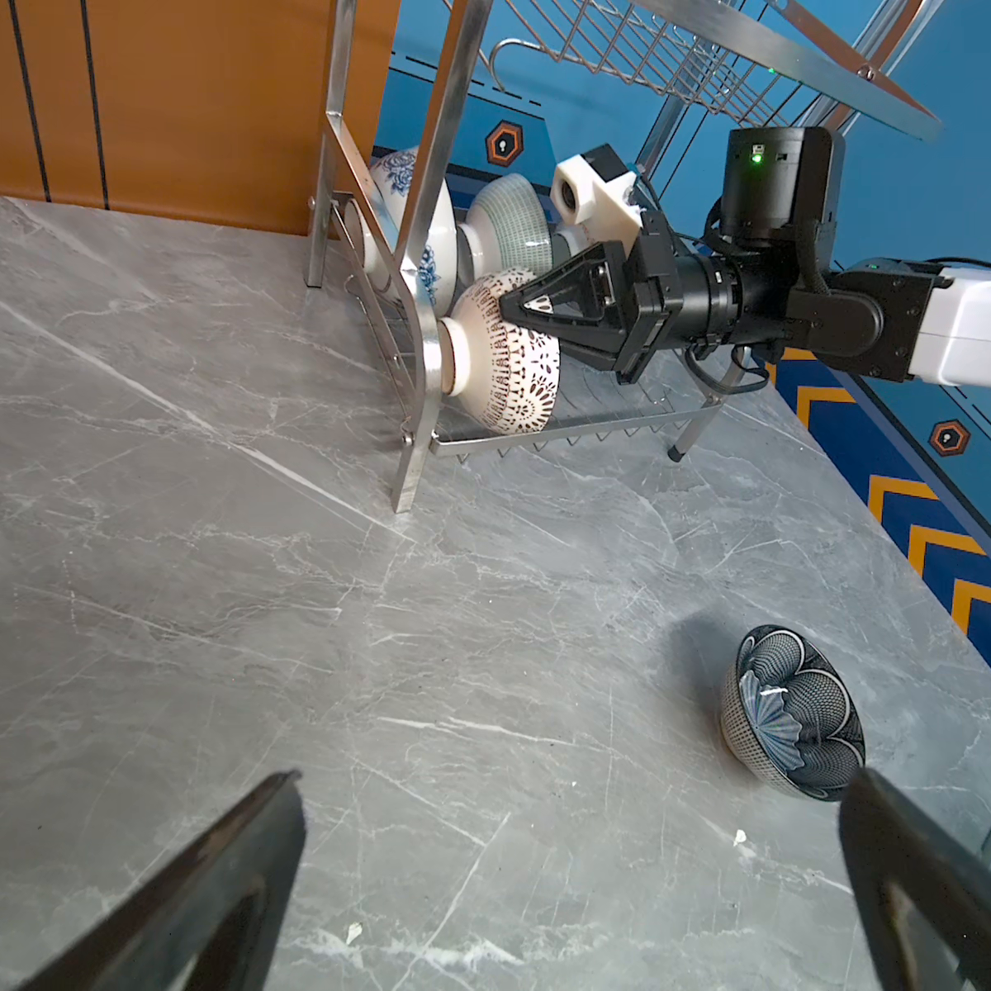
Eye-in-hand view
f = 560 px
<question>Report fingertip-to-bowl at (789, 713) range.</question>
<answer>The gap is 40.2 cm.</answer>
